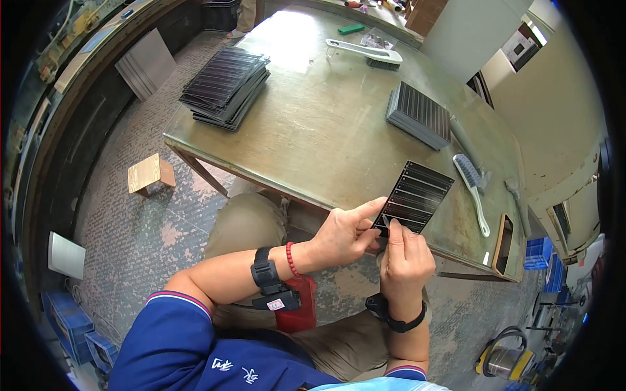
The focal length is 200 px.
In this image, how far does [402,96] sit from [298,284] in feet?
2.62

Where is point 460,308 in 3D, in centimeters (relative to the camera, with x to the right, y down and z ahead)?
(121.5, 95.2, 101.3)

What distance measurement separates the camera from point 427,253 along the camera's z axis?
0.22 metres

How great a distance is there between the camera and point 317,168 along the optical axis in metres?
0.32

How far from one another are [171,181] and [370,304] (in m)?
1.18

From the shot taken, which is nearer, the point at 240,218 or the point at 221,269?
the point at 221,269

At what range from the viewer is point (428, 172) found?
0.761ft

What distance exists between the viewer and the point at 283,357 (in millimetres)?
240

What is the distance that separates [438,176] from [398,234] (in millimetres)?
99

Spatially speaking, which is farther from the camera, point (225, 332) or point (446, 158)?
point (446, 158)

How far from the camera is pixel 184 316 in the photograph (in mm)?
168

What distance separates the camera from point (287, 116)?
331mm

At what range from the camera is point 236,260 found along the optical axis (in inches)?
10.47

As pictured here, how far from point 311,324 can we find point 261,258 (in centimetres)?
39.7

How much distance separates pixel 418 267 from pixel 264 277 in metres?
0.20

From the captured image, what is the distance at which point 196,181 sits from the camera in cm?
103.6

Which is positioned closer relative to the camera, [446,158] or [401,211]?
[401,211]

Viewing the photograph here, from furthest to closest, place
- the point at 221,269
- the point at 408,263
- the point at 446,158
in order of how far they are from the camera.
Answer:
the point at 446,158
the point at 221,269
the point at 408,263

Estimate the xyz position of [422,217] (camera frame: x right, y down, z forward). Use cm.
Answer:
(17.9, 4.5, 27.5)

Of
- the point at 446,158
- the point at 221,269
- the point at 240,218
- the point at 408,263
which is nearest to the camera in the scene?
the point at 408,263

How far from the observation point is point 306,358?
30.7cm

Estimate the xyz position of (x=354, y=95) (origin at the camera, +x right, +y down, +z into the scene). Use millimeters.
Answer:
(95, -188, 366)

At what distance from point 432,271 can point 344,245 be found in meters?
0.13
